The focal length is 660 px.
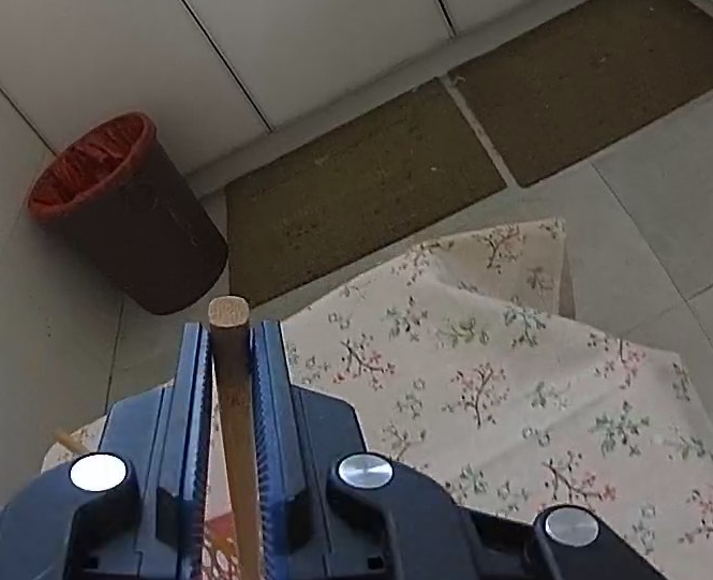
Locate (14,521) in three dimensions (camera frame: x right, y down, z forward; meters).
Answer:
(-0.040, 0.030, 0.070)

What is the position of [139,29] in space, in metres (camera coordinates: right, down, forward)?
(-0.377, -0.459, 1.059)

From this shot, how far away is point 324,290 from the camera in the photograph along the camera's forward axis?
104.6cm

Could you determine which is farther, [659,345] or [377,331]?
[659,345]

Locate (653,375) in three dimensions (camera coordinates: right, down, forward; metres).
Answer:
(0.220, 0.069, 0.452)

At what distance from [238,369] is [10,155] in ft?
3.695

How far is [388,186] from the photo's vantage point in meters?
1.133

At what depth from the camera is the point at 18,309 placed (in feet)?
3.105

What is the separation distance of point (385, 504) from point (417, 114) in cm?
120.9

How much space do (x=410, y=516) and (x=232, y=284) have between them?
1.097m

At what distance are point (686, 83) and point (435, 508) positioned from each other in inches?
42.87

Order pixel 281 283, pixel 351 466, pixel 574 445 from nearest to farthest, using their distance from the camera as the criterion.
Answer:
pixel 351 466 < pixel 574 445 < pixel 281 283

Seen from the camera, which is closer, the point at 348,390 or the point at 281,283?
the point at 348,390

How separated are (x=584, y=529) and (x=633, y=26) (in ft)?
4.084

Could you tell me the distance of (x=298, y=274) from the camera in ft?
3.598

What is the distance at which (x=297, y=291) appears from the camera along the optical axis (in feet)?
3.517

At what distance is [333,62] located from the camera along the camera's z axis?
1.183 m

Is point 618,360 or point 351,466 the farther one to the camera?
point 618,360

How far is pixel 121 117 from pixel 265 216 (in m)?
0.327

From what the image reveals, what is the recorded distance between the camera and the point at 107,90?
3.710 feet

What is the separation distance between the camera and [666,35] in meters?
1.043

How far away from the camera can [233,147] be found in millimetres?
1277

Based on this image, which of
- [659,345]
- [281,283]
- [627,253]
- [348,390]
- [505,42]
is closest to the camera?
[348,390]
